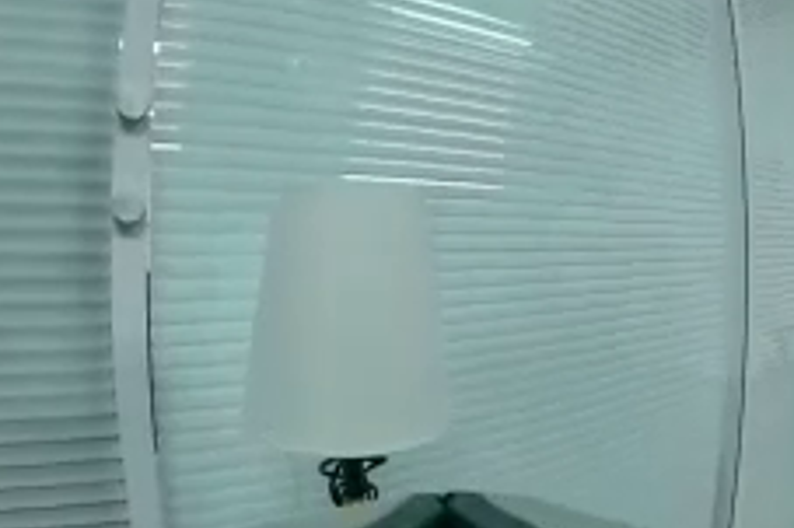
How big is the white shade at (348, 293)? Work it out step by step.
Actual span ≈ 17.6 cm
Edge pixels: (348, 183), (348, 456)
Span in pixels = 456 - 183 = 273 px
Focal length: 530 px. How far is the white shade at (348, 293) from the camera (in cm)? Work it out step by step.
Distance = focal length * actual span / span in pixels = 530 * 17.6 / 273 = 34.2 cm
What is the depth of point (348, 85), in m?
0.58
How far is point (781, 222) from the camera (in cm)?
113.3
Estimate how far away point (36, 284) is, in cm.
41.5
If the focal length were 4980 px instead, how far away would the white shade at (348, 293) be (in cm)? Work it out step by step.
Distance = focal length * actual span / span in pixels = 4980 * 17.6 / 273 = 321.1 cm
